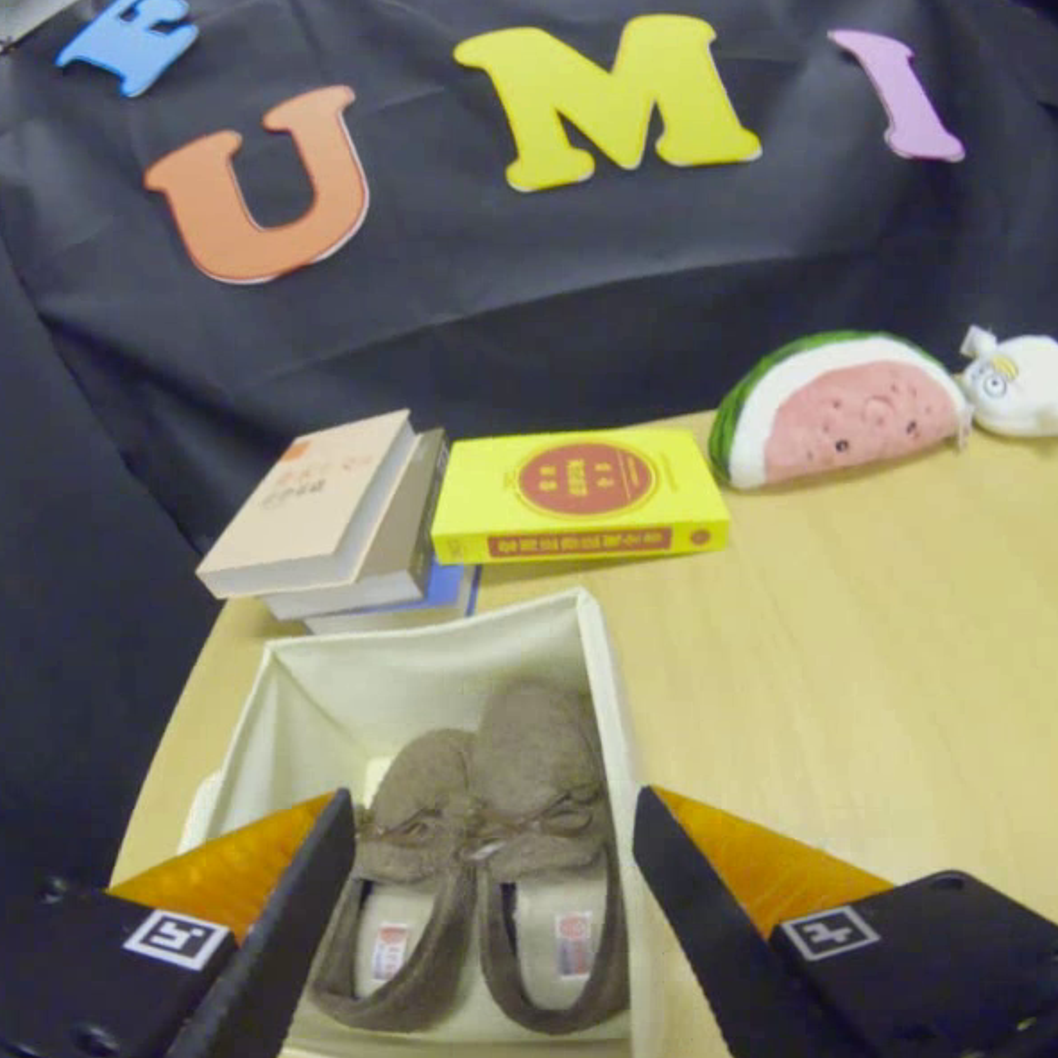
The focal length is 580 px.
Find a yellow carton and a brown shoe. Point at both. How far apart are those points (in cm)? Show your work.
Yellow carton: pixel (591, 494), depth ≈ 51.8 cm
Brown shoe: pixel (552, 924), depth ≈ 24.8 cm
Gap across the image ≈ 29.4 cm
Depth gap = 51.8 - 24.8 = 27.0 cm
Total distance = sqrt(gap across the image^2 + depth gap^2) = sqrt(29.4^2 + 27.0^2) = 39.9 cm
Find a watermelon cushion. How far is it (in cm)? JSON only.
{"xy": [845, 400], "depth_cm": 47.8}
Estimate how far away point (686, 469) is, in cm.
53.5
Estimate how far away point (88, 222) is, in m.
0.57
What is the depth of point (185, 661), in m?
0.92
